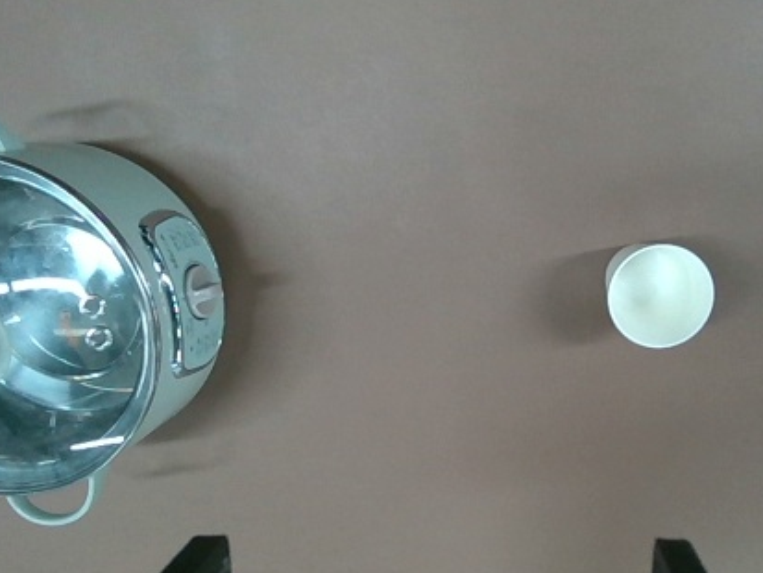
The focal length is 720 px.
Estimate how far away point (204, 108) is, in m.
0.580
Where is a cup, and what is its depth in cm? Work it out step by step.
Pixel: (658, 281)
Edge pixels: (608, 296), (714, 296)
Apparent size = 714 - 608 = 106 px
Actual size ≈ 7.7 cm
Distance = focal length * actual size / apparent size = 720 * 7.7 / 106 = 52.3 cm
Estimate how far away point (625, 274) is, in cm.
52.4
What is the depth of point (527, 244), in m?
0.599
